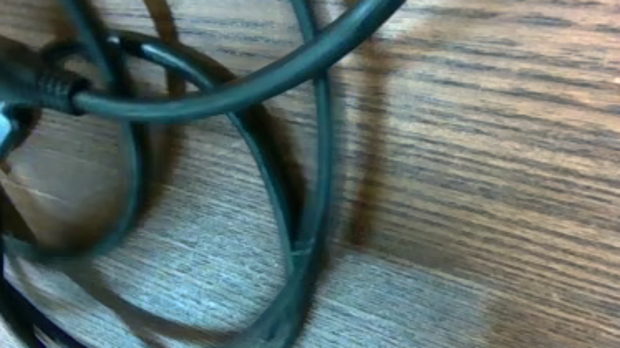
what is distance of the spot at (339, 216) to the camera It's about 4.4in away.
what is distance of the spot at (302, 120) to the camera It's about 4.4in away.
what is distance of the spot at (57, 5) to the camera It's about 5.6in away.
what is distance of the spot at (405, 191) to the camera It's about 4.1in away.
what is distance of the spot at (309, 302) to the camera It's about 4.8in away.
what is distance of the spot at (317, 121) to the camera It's about 4.3in away.
